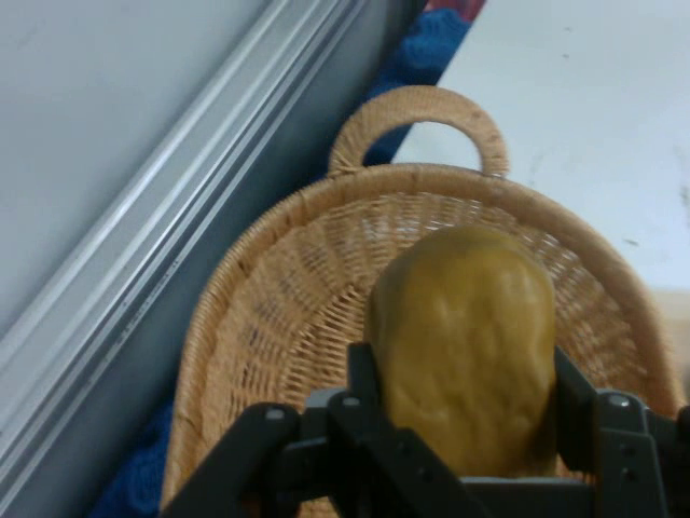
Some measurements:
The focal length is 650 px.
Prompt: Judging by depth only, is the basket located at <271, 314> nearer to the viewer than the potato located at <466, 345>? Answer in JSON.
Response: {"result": false}

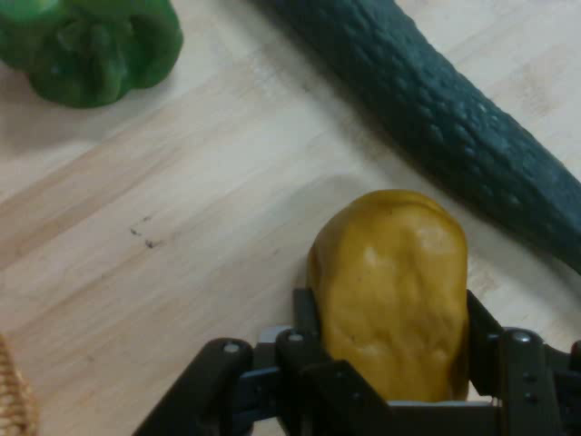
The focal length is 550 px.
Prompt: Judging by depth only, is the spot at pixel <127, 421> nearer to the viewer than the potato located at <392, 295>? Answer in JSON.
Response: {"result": false}

